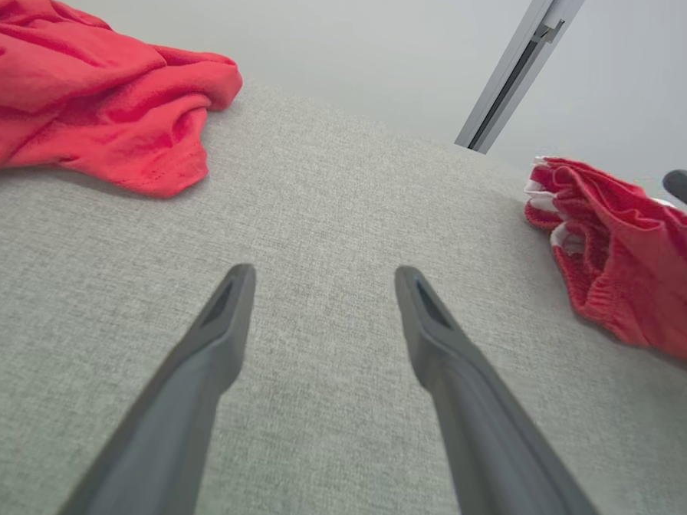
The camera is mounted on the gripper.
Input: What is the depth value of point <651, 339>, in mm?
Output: 219
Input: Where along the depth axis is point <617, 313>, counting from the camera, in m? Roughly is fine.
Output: 0.22
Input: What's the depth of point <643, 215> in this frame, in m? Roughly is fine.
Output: 0.20
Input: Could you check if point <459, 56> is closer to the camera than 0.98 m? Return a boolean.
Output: true
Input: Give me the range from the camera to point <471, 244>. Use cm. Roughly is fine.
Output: 25
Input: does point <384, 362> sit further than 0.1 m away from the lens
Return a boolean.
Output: true
